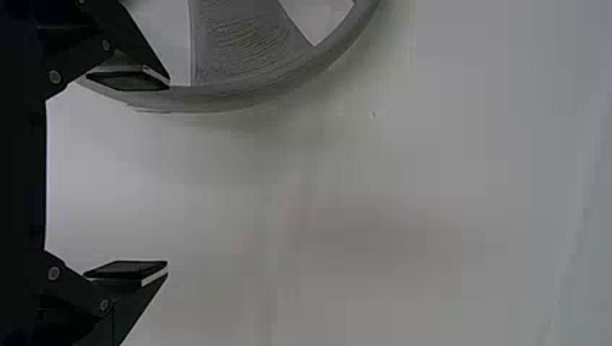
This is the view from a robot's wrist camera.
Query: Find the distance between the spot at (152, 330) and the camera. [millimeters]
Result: About 242 mm.
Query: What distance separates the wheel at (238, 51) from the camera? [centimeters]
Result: About 21.9 cm.
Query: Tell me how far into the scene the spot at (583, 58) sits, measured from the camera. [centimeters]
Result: About 28.8 cm.
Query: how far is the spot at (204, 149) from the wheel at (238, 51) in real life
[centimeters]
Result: About 7.7 cm.
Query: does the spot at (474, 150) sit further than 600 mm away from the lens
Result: No.
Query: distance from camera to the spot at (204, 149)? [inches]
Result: About 9.4 in.
